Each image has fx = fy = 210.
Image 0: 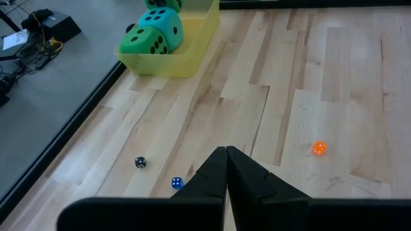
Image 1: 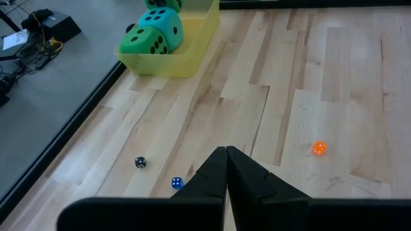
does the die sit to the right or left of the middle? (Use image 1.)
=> left
